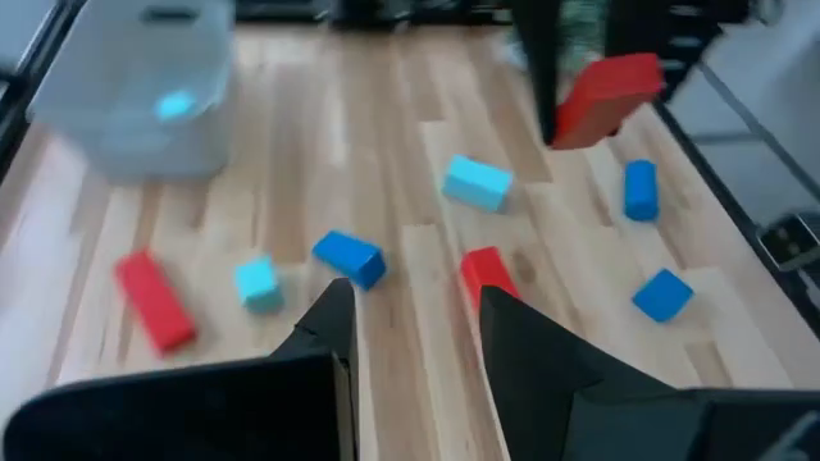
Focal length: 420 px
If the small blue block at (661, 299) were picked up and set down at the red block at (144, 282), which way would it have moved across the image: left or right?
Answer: left
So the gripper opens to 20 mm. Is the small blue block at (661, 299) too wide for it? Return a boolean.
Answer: True
